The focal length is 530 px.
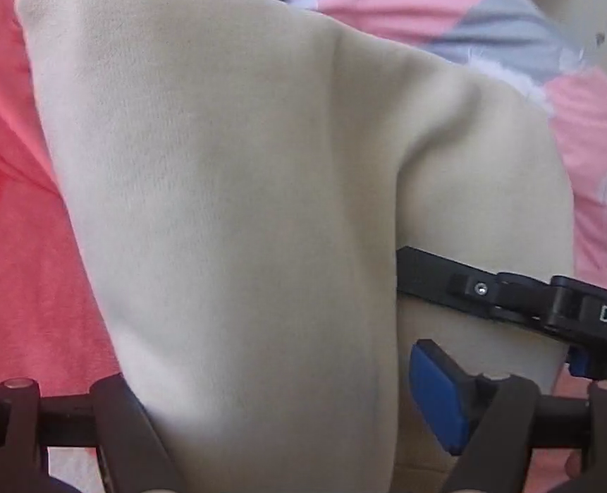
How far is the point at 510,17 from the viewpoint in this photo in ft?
1.58

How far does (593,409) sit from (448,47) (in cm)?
50.7

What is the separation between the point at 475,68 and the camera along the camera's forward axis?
1.621ft

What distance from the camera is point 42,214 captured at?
1.014ft

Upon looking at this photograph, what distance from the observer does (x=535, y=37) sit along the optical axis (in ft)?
1.54

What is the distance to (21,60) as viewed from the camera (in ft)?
1.18

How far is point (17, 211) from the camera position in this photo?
297mm

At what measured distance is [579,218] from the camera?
49.6 cm

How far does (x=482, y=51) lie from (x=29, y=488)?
1.782 feet

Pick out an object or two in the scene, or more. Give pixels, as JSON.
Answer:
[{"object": "cream garment", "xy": [240, 168]}]

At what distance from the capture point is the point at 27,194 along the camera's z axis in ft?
1.01

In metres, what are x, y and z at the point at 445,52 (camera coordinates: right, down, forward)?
(0.149, -0.204, 0.517)

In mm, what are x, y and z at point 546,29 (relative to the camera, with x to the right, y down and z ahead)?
(248, -222, 470)
